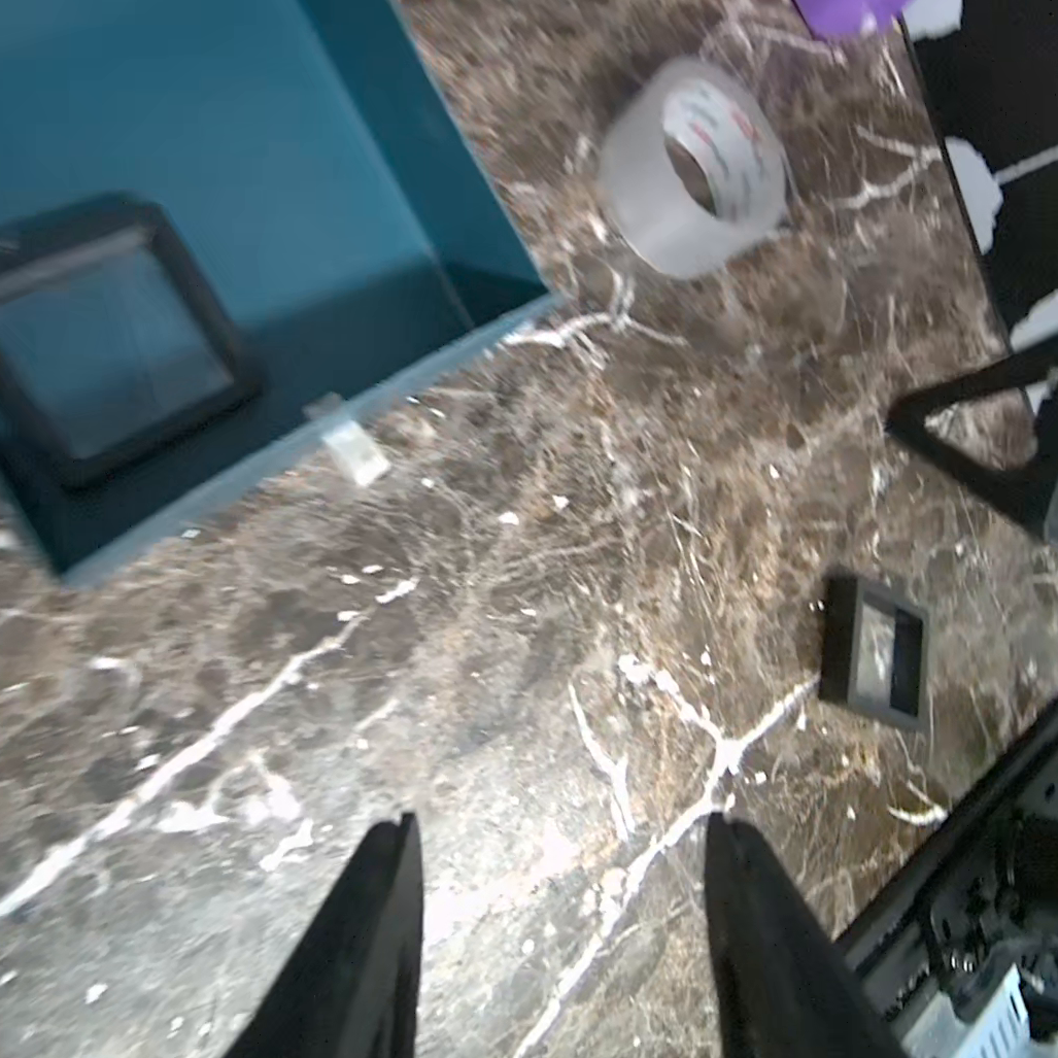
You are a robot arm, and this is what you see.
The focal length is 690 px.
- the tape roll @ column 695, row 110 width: 10.6 centimetres.
